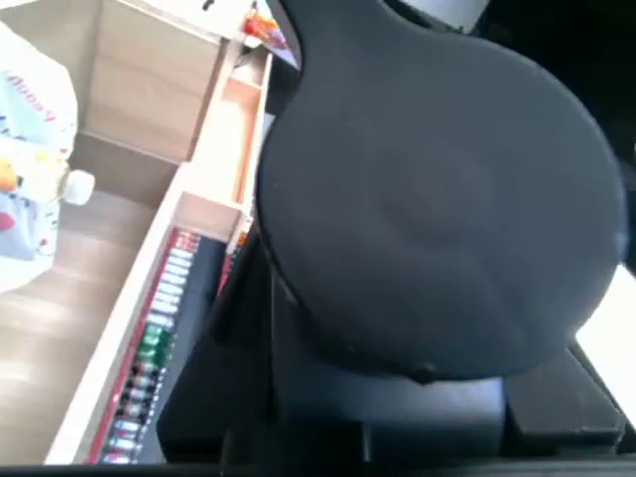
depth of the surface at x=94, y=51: 0.91 m
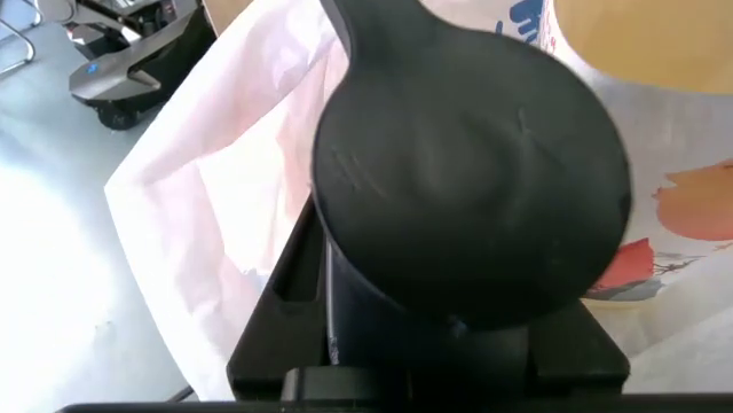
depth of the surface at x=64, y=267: 1.22 m
